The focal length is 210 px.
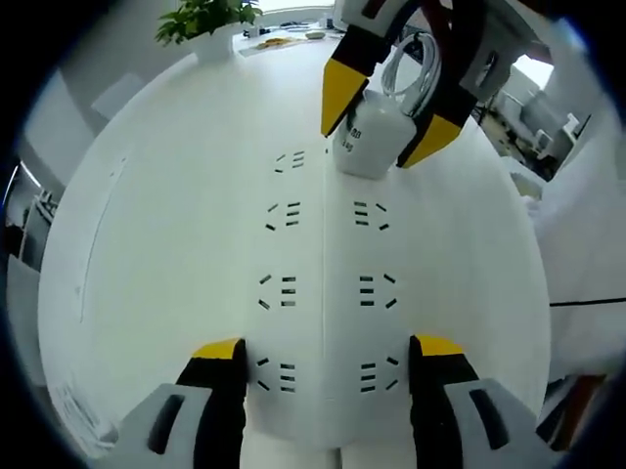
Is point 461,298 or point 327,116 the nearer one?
point 327,116

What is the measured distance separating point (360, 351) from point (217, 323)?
9.6 centimetres

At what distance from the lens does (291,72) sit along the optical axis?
10.57 inches

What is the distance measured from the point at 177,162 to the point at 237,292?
0.179m

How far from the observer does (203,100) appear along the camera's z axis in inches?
9.88

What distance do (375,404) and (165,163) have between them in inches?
11.98

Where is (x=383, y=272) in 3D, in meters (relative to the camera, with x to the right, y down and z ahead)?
(0.035, 0.016, 0.111)

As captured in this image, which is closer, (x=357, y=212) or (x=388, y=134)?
(x=388, y=134)

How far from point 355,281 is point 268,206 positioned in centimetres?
7.1

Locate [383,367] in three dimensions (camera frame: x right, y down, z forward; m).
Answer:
(0.031, 0.062, 0.087)

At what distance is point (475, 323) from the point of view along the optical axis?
11.6cm

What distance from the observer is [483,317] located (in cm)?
11.7

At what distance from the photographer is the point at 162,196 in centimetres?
16.8

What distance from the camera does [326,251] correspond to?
10.9cm

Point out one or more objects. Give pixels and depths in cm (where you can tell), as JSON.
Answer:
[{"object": "white power strip", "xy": [324, 293], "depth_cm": 10.0}, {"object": "potted plant", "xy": [205, 20]}, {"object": "white desk", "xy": [156, 225], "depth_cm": 15.5}, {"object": "white charger", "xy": [370, 145], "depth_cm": 10.6}]

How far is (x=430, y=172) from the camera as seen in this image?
169 mm

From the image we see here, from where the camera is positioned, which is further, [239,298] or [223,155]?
[223,155]

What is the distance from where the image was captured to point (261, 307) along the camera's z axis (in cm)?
10.2
